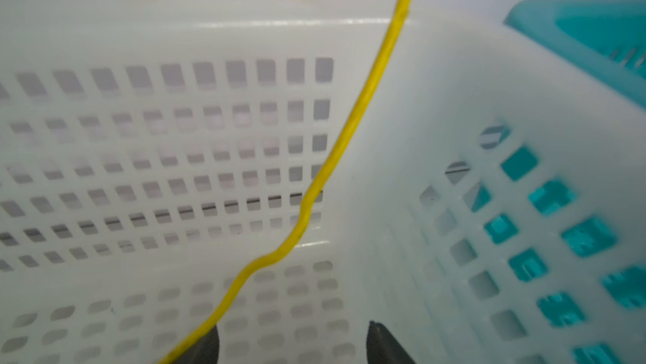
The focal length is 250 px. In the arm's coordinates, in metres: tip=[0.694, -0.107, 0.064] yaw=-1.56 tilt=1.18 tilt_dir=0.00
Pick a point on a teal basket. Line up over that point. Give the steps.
Teal basket: at (584, 27)
Going straight down, the gripper lands at: (290, 355)
Error right in the image ≈ 0.112 m
Error up in the image ≈ 0.086 m
Image right, in the arm's axes = (cos(yaw), sin(yaw)) = (cos(-1.56), sin(-1.56)) = (0.011, -1.000)
Image up, in the arm's axes = (-sin(yaw), cos(yaw)) = (1.000, 0.011)
Move = error right * image right + error up * image up = 0.112 * (0.011, -1.000) + 0.086 * (1.000, 0.011) = (0.087, -0.111) m
Target = tip + move = (0.694, -0.107) + (0.087, -0.111) = (0.781, -0.218) m
Distance to move = sqrt(0.087^2 + (-0.111)^2) = 0.141 m
Lined up to begin with (within 0.02 m)? 0.141 >= 0.02, so no
